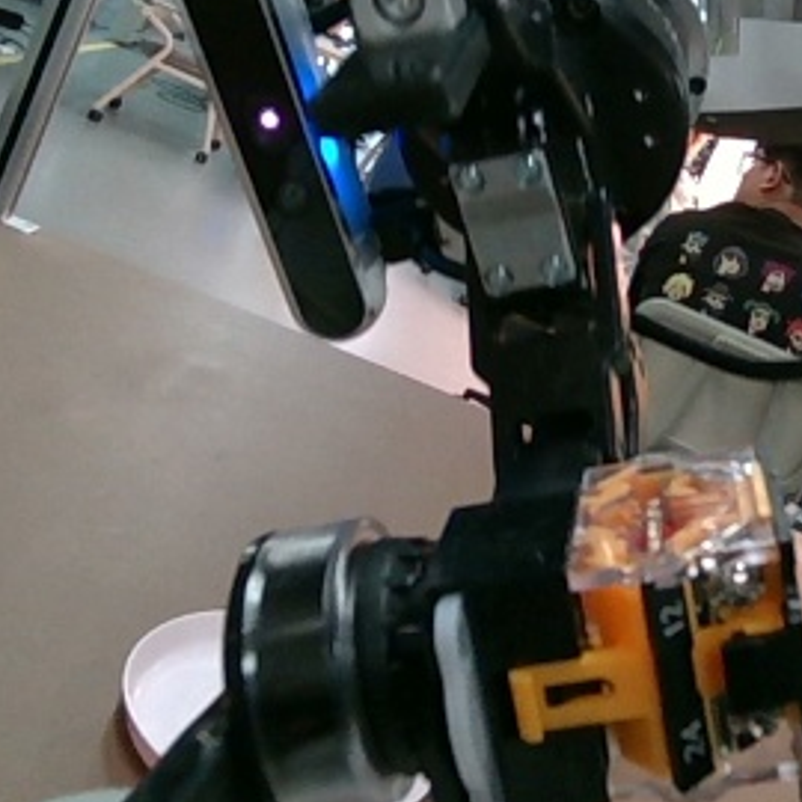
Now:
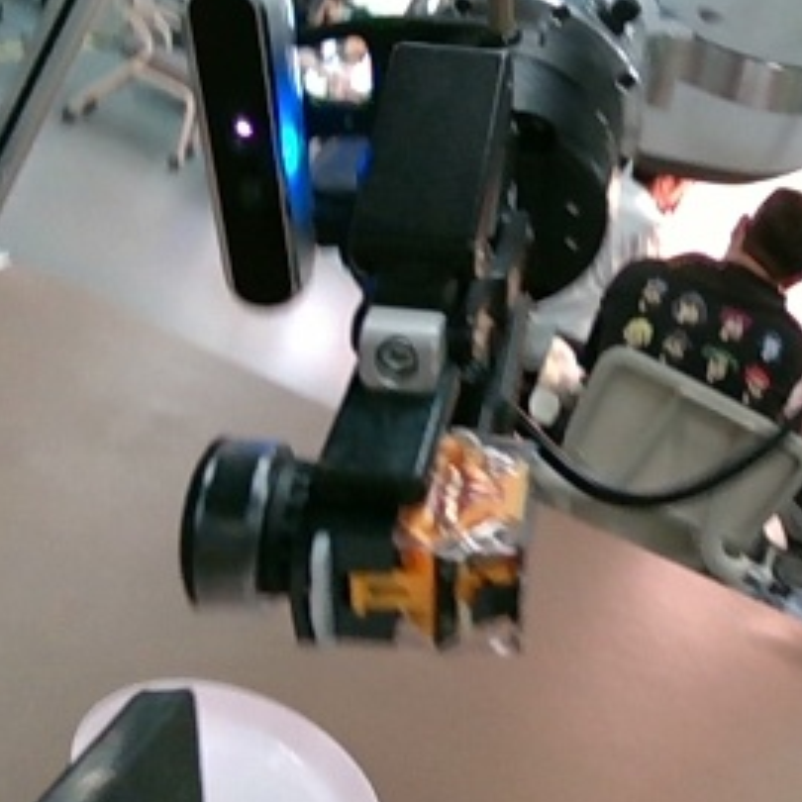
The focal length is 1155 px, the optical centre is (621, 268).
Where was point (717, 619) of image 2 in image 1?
hidden
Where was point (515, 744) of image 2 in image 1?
hidden
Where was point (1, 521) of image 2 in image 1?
[43, 467]
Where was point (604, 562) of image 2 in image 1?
hidden
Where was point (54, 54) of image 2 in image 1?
[70, 15]
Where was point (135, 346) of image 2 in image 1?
[168, 306]
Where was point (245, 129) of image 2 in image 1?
moved
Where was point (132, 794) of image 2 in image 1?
on the gripper
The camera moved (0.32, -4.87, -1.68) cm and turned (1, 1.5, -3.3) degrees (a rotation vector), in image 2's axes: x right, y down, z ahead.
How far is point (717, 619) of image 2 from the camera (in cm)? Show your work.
Same point in image 1: hidden, so can't triangulate
Depth ≈ 135.4 cm
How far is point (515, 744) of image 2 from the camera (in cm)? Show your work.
Same point in image 1: hidden, so can't triangulate
Depth ≈ 86.5 cm
